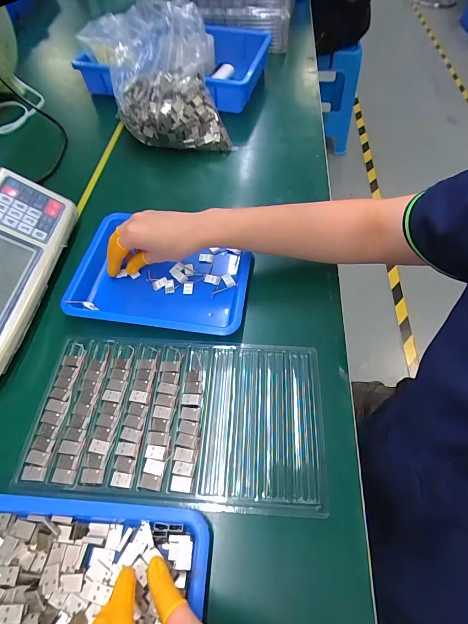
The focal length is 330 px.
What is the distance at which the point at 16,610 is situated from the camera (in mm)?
257

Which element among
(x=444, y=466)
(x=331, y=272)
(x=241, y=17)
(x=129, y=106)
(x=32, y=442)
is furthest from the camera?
(x=241, y=17)

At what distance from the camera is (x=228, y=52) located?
2.477 feet

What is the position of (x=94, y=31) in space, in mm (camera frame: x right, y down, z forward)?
(-274, -551, 632)

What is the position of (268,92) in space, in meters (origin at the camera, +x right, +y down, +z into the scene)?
(0.081, -0.525, 0.772)

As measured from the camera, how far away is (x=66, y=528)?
0.936 ft

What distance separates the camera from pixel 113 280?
431mm

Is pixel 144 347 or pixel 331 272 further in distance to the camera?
pixel 331 272

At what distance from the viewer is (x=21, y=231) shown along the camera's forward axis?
0.413 meters

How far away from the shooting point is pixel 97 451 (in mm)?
322

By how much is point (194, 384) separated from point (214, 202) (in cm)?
44.2

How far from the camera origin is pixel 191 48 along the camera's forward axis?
56.6 centimetres

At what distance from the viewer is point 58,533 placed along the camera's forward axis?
28.2cm

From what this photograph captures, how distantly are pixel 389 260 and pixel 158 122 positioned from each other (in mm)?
424

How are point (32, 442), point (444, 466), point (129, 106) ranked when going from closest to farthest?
point (444, 466)
point (32, 442)
point (129, 106)

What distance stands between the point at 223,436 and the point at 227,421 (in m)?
0.016

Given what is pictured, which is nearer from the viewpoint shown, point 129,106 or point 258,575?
point 258,575

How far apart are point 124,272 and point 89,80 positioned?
0.520 metres

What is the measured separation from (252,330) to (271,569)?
0.259 metres

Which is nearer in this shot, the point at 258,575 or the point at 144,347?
the point at 258,575

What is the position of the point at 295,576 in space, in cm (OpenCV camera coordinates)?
(5.2, 22.2, 27.9)

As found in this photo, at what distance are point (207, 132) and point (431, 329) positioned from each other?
1.077 m

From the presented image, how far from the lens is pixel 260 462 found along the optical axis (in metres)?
0.320
